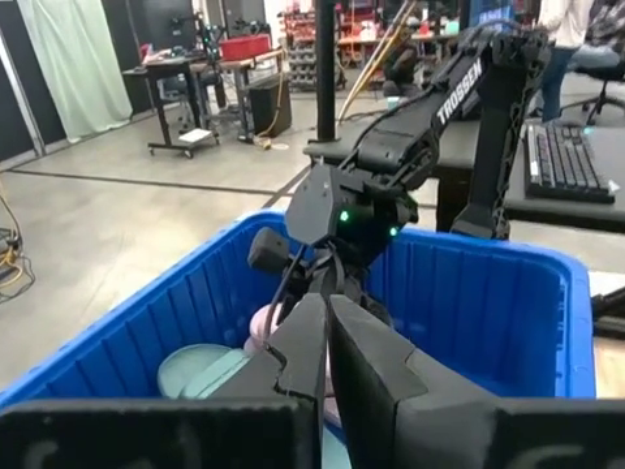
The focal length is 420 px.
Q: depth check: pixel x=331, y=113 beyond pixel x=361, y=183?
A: yes
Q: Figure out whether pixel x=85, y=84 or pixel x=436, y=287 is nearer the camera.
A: pixel x=436, y=287
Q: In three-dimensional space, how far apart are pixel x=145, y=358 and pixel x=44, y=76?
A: 5283 mm
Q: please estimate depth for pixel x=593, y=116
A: 3850 mm
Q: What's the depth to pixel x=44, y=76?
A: 4520 mm
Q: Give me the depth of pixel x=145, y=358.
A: 468 mm
